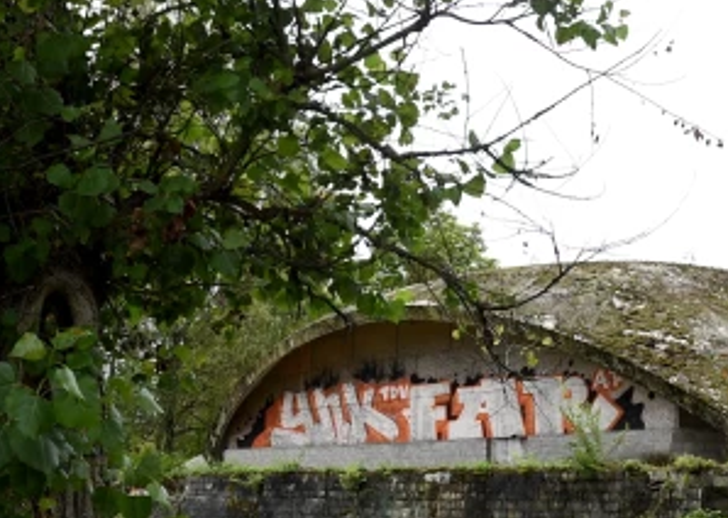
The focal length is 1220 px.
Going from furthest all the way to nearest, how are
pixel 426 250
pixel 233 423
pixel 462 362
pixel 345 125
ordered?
1. pixel 233 423
2. pixel 462 362
3. pixel 426 250
4. pixel 345 125

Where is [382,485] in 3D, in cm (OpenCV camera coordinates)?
(34, 405, 2205)

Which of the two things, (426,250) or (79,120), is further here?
(426,250)

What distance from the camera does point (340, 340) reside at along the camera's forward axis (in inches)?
1155

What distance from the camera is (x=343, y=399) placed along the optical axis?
29.4 metres

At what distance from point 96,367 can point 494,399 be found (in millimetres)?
22991

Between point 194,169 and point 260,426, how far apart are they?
89.9ft

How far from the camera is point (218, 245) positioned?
4.29m

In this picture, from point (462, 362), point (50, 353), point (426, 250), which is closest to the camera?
point (50, 353)

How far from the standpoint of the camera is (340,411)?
96.5ft

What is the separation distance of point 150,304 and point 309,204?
83cm

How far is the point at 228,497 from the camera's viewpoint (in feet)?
81.2

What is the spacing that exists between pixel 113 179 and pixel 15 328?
0.86 meters

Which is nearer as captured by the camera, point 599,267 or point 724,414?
point 724,414

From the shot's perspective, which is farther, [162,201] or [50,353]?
[162,201]

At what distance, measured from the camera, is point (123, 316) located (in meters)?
5.21

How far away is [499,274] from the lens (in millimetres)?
25321

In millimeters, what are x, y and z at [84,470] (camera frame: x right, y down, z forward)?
(-689, 523, 3108)

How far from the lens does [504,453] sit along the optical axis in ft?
83.7

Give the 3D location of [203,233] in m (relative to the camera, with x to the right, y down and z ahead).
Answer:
(-0.55, -0.09, 4.29)

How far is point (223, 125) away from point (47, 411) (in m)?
2.52

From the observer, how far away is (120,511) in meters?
3.14

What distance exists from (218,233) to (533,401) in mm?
21061
